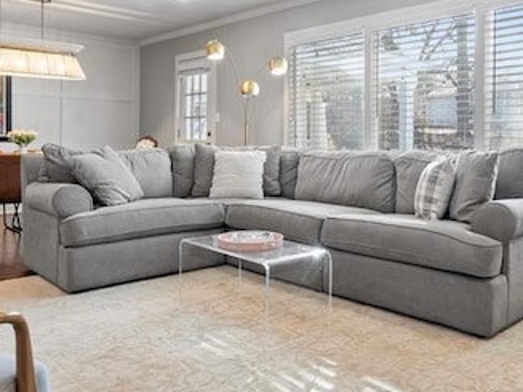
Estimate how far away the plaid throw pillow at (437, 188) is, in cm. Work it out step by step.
Endpoints: (441, 156), (427, 220)
Actual size ≈ 40.7 cm
Size in the image = sqrt((441 - 427)^2 + (220 - 156)^2) = 66 px
Focal length ≈ 530 px
Distance = focal length * actual size / size in the image = 530 * 40.7 / 66 = 326.8 cm
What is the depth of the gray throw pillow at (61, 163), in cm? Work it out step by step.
Endpoints: (41, 151), (80, 151)
Actual size ≈ 28.7 cm
Size in the image = 80 - 41 = 39 px
Distance = focal length * actual size / size in the image = 530 * 28.7 / 39 = 390.0 cm
